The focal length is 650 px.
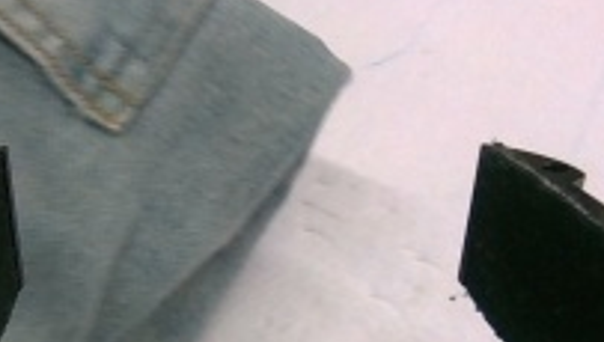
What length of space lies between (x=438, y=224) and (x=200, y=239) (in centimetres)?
7.6

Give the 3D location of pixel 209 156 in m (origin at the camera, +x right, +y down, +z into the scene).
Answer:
(-0.026, -0.004, 0.180)

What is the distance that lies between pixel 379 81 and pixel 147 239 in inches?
5.01

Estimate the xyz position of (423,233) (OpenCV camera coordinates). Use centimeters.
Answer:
(3.6, 1.9, 20.3)

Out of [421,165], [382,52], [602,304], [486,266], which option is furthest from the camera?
[382,52]

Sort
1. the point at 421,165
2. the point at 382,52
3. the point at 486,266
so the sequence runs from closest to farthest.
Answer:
1. the point at 486,266
2. the point at 421,165
3. the point at 382,52

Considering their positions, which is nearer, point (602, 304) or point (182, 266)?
point (602, 304)

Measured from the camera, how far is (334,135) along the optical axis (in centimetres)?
23.6

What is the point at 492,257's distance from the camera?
108 mm

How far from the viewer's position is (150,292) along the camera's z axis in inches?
6.43

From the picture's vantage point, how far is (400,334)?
17.6cm

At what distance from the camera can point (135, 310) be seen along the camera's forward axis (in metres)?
0.160

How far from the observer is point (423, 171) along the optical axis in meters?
0.224

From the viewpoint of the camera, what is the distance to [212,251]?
176mm

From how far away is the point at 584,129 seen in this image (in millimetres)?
244

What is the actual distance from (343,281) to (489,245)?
8.3 cm

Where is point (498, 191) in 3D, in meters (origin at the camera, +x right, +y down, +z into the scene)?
(0.030, 0.004, 0.107)

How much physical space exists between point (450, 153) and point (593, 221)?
145 millimetres

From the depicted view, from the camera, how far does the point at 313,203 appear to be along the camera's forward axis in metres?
0.210

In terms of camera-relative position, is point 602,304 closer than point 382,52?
Yes

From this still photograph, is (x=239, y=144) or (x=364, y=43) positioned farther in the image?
(x=364, y=43)
